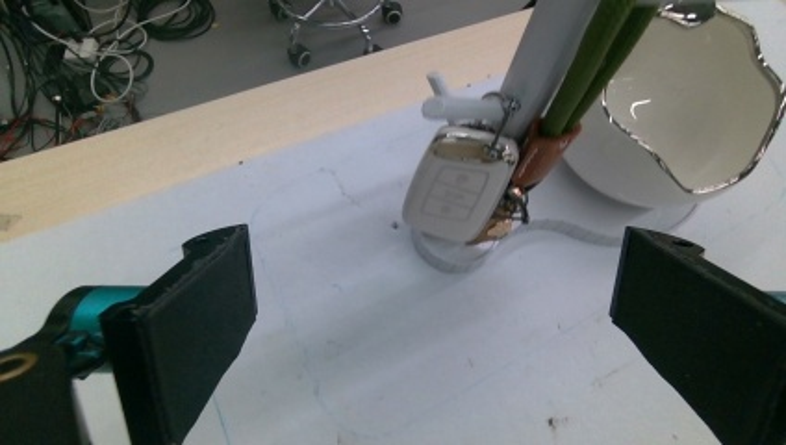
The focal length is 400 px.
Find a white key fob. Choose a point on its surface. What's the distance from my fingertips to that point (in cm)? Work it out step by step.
Where the fingertips would meet: at (427, 248), depth ≈ 11.4 cm
White key fob: at (466, 169), depth ≈ 17.0 cm
Ahead = object depth - fingertip depth = 17.0 - 11.4 = 5.6 cm
Right of the fingertips ≈ 2.1 cm
Down from the fingertips ≈ -3.0 cm
Straight-line distance = √(ahead² + right² + down²) = √(5.6² + 2.1² + (-3.0)²) = 6.7 cm
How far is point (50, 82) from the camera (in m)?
1.07
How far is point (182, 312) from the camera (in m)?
0.07
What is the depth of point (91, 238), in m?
0.26
